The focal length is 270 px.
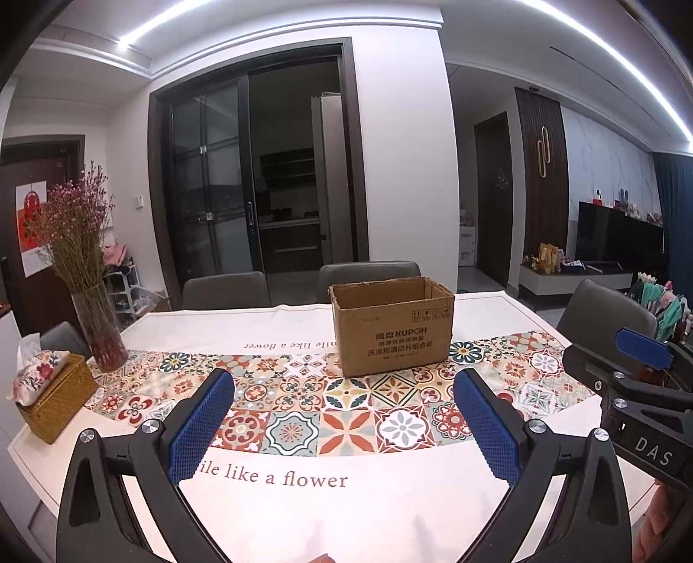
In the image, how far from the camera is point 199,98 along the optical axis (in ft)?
4.42

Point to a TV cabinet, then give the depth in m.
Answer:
(570, 283), 1.975 m

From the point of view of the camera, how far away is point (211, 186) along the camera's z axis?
1.61 m

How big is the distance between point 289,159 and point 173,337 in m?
3.37

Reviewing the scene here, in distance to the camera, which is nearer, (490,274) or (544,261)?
(544,261)

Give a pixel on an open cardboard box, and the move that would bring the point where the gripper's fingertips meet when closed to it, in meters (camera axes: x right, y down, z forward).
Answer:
(393, 328), offset (0.092, 0.028, 0.358)

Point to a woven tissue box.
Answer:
(50, 396)

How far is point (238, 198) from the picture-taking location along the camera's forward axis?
5.397ft

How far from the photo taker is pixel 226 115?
1.41 metres

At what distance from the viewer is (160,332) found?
2.472 feet

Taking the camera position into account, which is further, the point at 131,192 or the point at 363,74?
the point at 131,192

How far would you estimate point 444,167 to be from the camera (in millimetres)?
1412

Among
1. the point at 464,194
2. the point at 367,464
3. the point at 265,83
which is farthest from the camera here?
the point at 464,194

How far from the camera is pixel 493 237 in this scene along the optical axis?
3.02 m

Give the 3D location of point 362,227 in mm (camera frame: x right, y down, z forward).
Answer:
(114, -407, 1583)

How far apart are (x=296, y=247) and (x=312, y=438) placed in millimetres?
3397

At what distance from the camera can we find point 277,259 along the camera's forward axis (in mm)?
3679

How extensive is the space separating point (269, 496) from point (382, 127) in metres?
1.69

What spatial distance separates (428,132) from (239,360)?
5.116 feet

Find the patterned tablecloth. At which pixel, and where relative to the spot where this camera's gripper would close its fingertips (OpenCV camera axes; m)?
(299, 428), offset (-0.072, 0.189, 0.269)

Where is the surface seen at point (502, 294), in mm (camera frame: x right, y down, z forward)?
(577, -1, 847)
